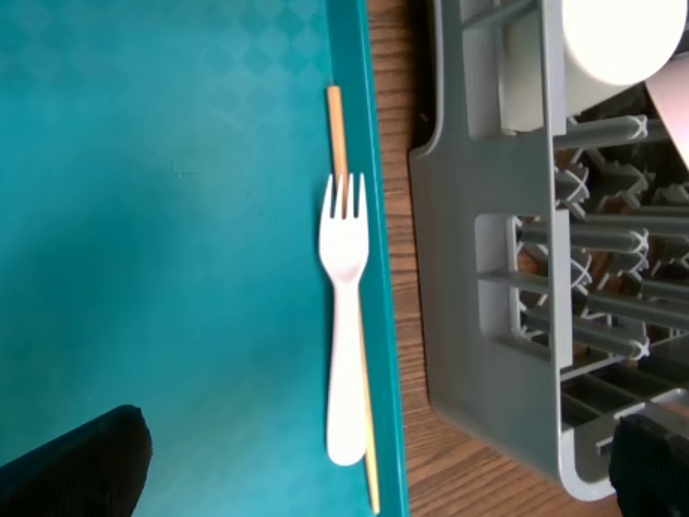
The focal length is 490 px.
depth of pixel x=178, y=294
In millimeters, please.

236 millimeters

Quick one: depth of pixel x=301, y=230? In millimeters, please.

253 millimeters

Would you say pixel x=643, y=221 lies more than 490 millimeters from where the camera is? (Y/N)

N

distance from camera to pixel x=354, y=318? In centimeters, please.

25.6 centimeters

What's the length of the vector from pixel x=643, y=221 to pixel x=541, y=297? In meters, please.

0.107 meters

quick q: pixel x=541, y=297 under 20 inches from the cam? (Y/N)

Y

